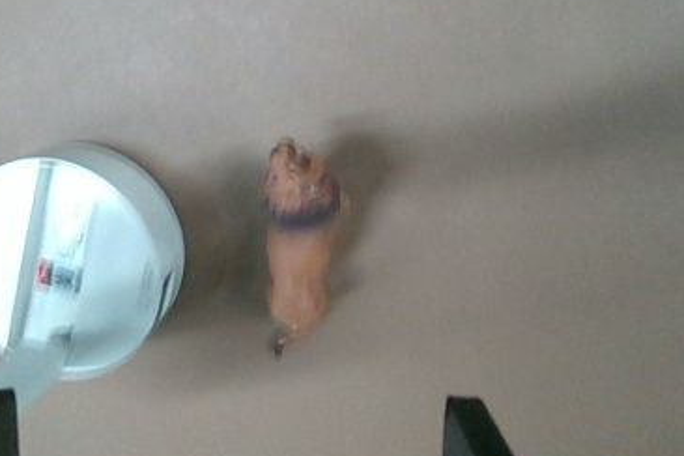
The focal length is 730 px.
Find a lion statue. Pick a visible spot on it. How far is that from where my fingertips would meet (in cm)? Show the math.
Where the fingertips would meet: pixel (231, 436), depth ~ 16.4 cm
Lion statue: pixel (299, 240), depth ~ 30.7 cm
Forward = object depth - fingertip depth = 30.7 - 16.4 = 14.3 cm
Right of the fingertips ~ 2.0 cm
Down from the fingertips ~ -3.0 cm
Total distance = sqrt(forward**2 + right**2 + down**2) = sqrt(14.3**2 + 2.0**2 + (-3.0)**2) = 14.7 cm
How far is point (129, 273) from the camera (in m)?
0.360
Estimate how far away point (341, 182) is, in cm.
36.3
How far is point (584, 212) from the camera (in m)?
0.342
